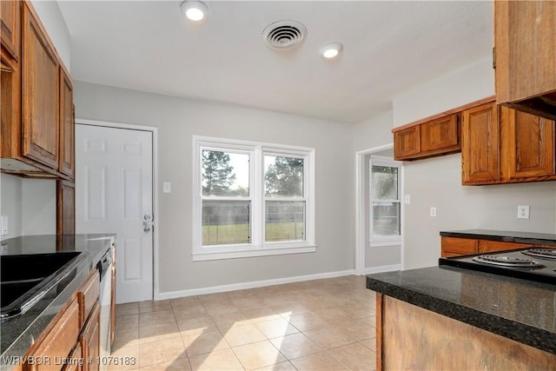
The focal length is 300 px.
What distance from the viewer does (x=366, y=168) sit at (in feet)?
16.7

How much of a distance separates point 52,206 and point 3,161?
1274mm

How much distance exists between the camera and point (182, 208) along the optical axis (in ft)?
12.4

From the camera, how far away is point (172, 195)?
374cm

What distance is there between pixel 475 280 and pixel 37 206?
3096 millimetres

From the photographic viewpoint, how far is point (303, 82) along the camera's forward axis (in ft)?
11.1

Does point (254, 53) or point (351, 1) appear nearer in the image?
point (351, 1)

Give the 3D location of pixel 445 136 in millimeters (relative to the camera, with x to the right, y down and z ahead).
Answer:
(1768, -514, 3195)

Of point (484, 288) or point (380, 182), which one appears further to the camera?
point (380, 182)

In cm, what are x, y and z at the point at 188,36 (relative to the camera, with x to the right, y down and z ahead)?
(-73, -121, 246)

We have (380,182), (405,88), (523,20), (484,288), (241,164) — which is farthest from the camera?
(380,182)

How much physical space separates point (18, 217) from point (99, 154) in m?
1.22

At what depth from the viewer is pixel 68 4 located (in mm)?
2084

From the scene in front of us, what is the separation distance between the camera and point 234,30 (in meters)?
2.38

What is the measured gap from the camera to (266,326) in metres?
2.86

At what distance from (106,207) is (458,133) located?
3.88 meters

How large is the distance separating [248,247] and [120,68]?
2.63 m

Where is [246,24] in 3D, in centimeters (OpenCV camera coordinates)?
(-24, -122, 230)

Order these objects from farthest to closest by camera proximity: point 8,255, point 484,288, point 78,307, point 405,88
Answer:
1. point 405,88
2. point 8,255
3. point 78,307
4. point 484,288

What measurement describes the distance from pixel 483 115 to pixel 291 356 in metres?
2.72

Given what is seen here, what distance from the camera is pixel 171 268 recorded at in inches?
146

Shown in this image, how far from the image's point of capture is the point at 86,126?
11.1 ft

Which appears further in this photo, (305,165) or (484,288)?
(305,165)
